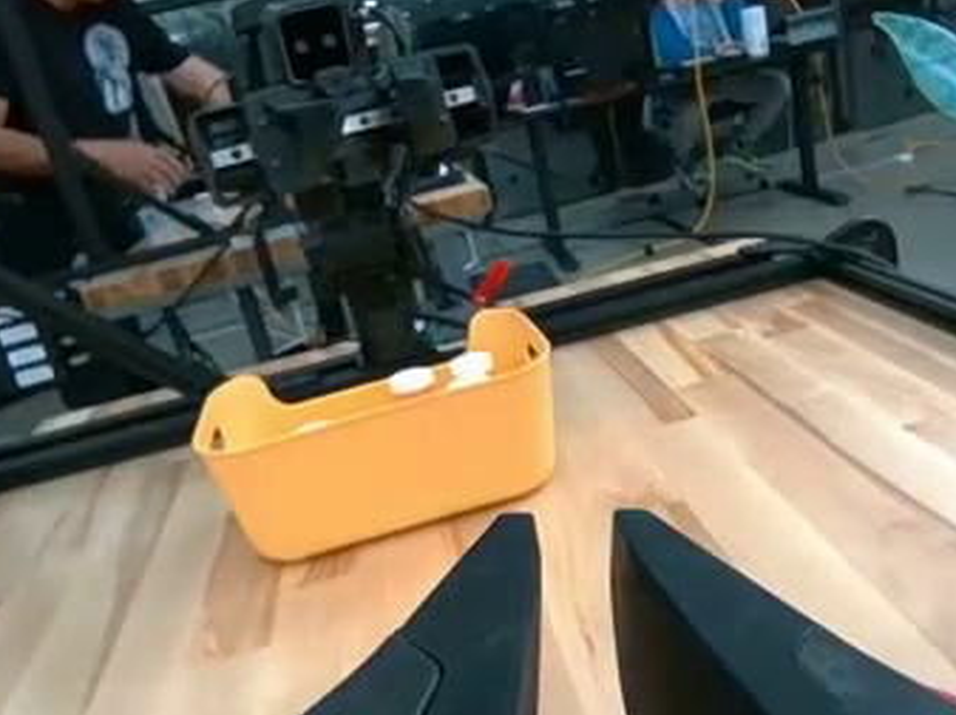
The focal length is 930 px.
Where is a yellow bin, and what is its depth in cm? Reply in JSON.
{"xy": [358, 463], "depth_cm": 48.7}
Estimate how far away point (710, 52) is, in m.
4.14
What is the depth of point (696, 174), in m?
4.56
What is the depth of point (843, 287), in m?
0.73
